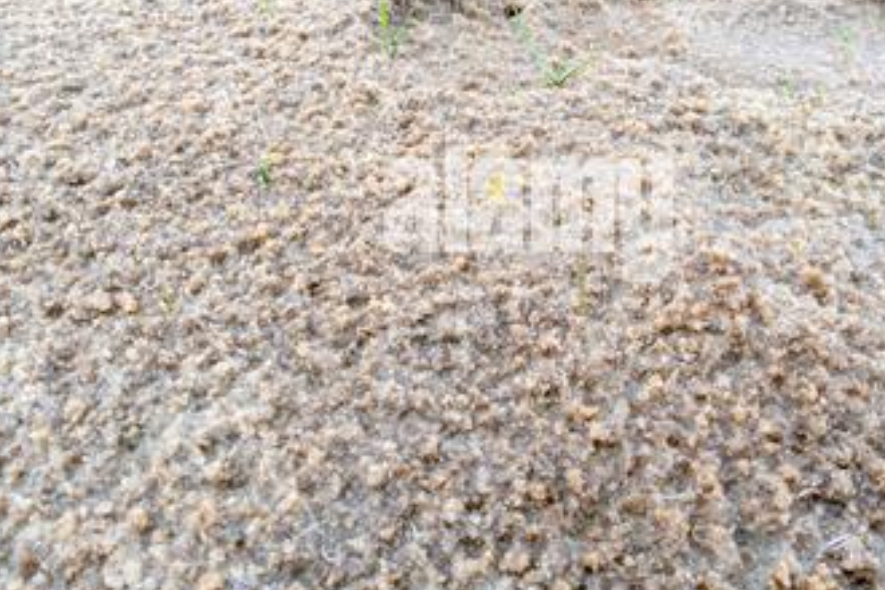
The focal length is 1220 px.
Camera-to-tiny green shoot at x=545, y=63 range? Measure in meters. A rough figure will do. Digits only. 0.62
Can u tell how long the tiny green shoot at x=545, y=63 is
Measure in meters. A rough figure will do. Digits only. 0.04
